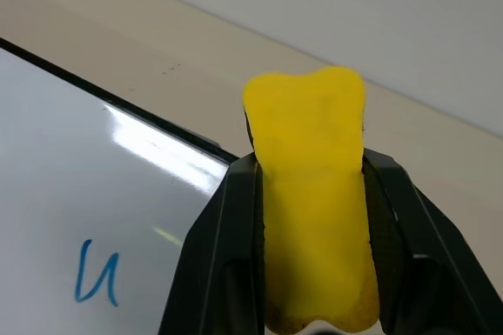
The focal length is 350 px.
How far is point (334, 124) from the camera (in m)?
0.092
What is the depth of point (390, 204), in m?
0.071
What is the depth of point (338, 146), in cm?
9.0
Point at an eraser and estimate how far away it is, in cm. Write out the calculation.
Position in the image: (313, 194)
Endpoints: (302, 75), (319, 319)
Size in the image = sqrt((319 - 302)^2 + (319 - 75)^2) = 245 px
Actual size ≈ 6.4 cm
Distance = focal length * actual size / size in the image = 350 * 6.4 / 245 = 9.1 cm
